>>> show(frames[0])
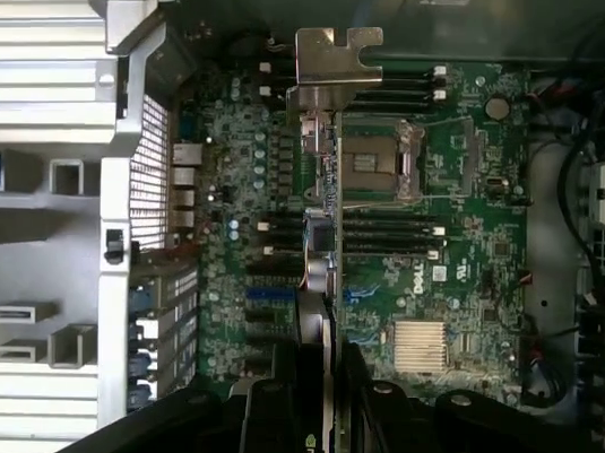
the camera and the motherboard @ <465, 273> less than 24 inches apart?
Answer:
Yes
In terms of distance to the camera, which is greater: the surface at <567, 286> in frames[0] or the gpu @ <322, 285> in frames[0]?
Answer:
The surface at <567, 286> in frames[0]
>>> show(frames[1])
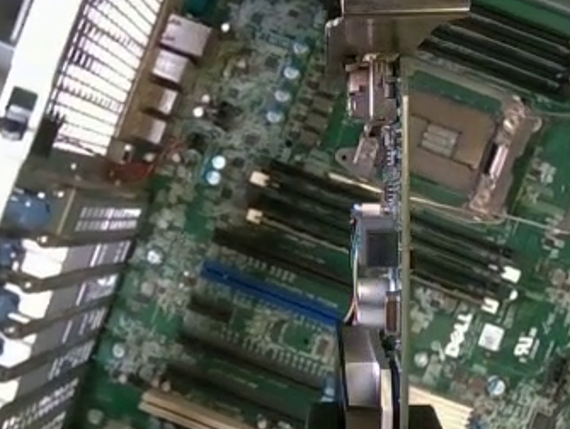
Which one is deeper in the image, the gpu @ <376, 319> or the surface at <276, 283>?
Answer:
The surface at <276, 283>
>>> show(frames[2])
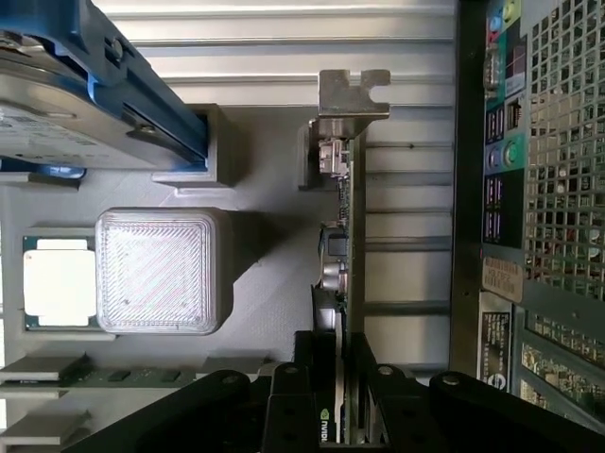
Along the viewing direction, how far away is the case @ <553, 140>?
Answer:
~6 inches
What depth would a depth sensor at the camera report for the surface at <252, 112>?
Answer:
~9 inches
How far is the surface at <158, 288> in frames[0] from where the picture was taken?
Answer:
~11 inches
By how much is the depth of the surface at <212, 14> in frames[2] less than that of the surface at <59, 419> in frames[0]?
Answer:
7 inches
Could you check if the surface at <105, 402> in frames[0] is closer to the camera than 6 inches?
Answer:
No
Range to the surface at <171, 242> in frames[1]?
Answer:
~15 inches
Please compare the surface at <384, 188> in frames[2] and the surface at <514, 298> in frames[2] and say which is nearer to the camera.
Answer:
The surface at <514, 298> in frames[2]
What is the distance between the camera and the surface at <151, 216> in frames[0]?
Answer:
~12 inches
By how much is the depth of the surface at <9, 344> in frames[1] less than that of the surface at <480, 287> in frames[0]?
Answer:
4 inches
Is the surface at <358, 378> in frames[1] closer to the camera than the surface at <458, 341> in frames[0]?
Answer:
Yes
